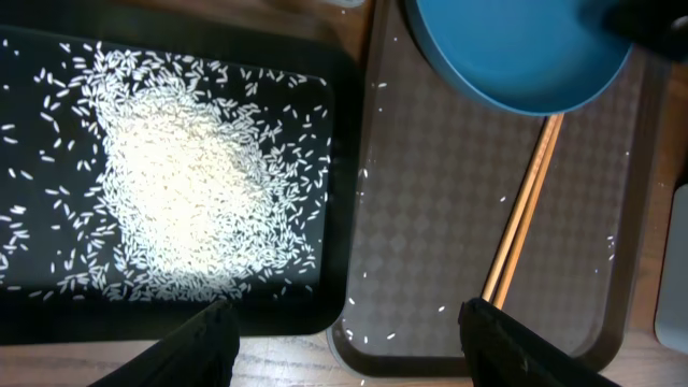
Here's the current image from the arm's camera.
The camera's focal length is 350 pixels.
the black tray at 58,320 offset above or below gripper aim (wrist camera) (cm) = 8.6 down
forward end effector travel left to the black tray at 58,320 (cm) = 8.0
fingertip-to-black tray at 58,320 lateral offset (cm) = 17.1 left
